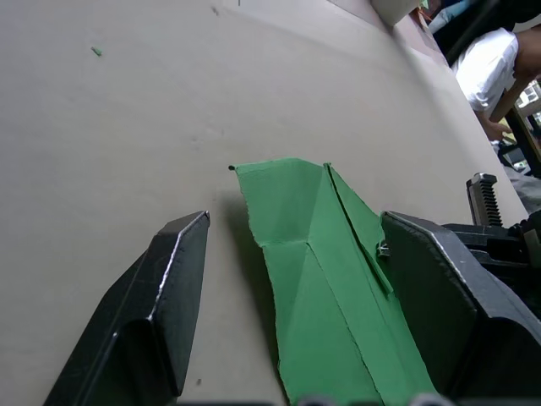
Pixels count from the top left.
Query: What's the spatial distance between the point at <294, 166> and the point at <275, 326>? (in metres)
Result: 0.063 meters
Query: Please tell me the depth of the point at <231, 128> as seen from the camera. (in metres)
Result: 0.144 meters
Query: From where the camera is, is the point at <21, 301> the more distant one compared to the point at <94, 171>? Reply YES or NO.
Result: NO
